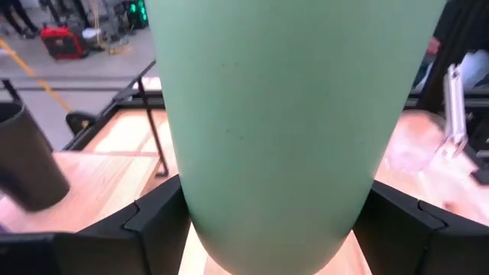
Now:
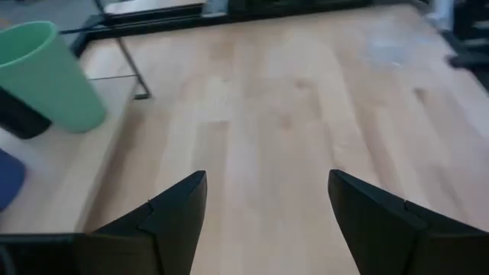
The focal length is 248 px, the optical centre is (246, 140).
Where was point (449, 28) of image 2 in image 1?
[466, 142]
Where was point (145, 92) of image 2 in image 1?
[164, 170]
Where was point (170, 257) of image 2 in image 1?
on the gripper
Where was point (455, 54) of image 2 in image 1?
[477, 168]
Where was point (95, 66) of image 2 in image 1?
[119, 135]
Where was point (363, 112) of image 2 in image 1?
hidden
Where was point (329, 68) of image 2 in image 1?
hidden
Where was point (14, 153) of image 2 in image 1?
[16, 225]
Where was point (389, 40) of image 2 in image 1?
[409, 146]
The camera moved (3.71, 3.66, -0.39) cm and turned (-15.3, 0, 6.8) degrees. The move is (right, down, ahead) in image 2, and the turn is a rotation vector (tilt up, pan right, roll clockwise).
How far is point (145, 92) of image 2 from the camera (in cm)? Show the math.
In image 1: (164, 170)
Lens distortion: small
Corrected for the turn = (164, 170) rotated by (15.3, 0, -6.8) degrees = (164, 113)
Shift in y = 113 - 92 = 21 px
Pixels from centre = 113 - 140 = -27 px
Depth = (focal length * move down - pixels from centre * move ahead) / shift = (248 * 3.66 - (-27) * (-0.39)) / 21 = (907.68 - 10.53) / 21 = 897.15 / 21 = 42.7 cm
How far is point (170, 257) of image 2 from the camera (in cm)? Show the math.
In image 1: it moves with the camera, so can't triangulate
Depth ~ 6.8 cm
